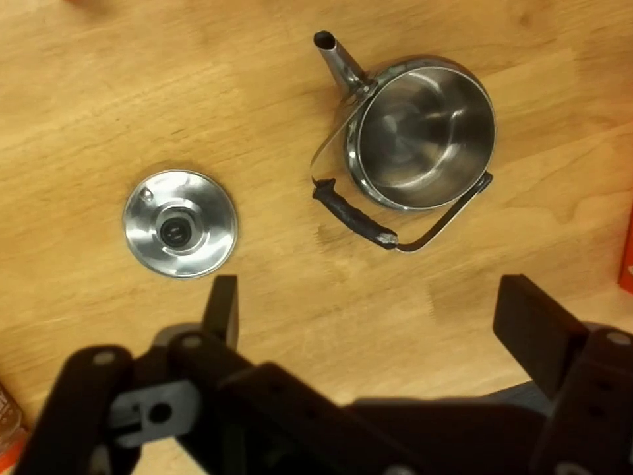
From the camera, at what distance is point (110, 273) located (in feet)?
1.354

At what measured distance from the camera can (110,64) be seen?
1.197ft

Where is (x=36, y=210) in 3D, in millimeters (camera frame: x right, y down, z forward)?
(-233, -23, 389)

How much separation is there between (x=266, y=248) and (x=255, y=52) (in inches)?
6.36

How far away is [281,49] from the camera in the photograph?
1.241ft

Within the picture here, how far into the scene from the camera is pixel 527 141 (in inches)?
16.77

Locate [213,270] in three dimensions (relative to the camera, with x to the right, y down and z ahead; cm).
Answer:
(-9.0, 2.8, 41.5)

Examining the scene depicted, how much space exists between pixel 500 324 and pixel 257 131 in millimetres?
279

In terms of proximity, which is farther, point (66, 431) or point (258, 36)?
point (258, 36)

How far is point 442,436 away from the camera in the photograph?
0.290ft

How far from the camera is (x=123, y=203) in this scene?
397 millimetres

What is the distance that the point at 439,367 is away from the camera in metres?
0.482

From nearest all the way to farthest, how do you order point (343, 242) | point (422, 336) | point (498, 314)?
point (498, 314), point (343, 242), point (422, 336)

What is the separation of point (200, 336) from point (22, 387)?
42.1 centimetres

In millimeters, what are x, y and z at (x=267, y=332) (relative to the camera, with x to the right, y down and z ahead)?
(-46, 88, 448)

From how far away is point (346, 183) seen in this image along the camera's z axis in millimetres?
418

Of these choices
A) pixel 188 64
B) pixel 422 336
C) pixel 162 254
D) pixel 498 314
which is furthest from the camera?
pixel 422 336

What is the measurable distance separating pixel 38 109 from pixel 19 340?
0.206 metres

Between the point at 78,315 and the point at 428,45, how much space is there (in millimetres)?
376

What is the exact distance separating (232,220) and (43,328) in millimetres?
200

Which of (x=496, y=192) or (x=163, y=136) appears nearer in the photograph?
(x=163, y=136)

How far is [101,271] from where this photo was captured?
1.349ft

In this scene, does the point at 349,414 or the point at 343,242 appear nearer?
the point at 349,414
